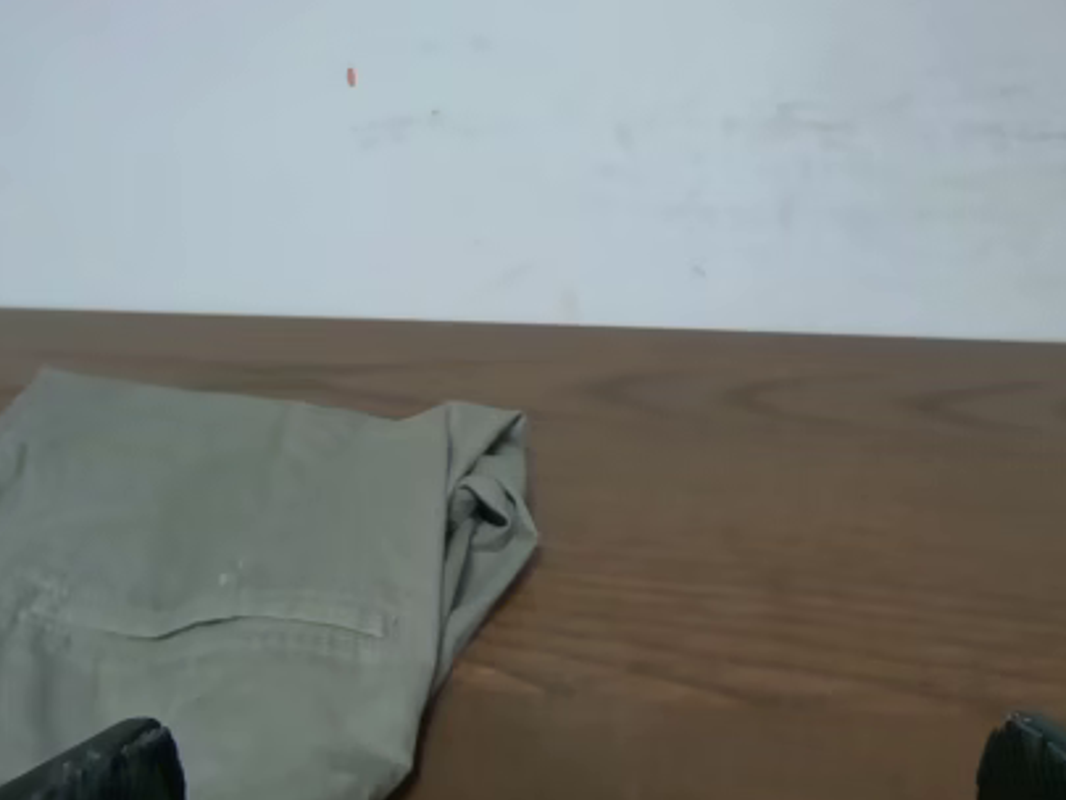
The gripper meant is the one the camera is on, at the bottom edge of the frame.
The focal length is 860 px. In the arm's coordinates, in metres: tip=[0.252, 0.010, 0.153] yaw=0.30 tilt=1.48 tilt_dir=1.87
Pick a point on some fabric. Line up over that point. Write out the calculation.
Fabric: pixel (219, 564)
Going straight down, the gripper lands: below the image
Error right in the image ≈ -0.139 m
Error up in the image ≈ 0.199 m
Image right, in the arm's axes = (cos(yaw), sin(yaw)) = (cos(0.30), sin(0.30)) = (0.955, 0.296)
Image up, in the arm's axes = (-sin(yaw), cos(yaw)) = (-0.296, 0.955)
Move = error right × image right + error up × image up = -0.139 × (0.955, 0.296) + 0.199 × (-0.296, 0.955) = (-0.192, 0.149) m
Target = tip + move = (0.252, 0.010) + (-0.192, 0.149) = (0.060, 0.159) m
Distance to move = √((-0.192)² + 0.149²) = 0.243 m
Lined up already (within 0.02 m)? 0.243 ≥ 0.02, so no
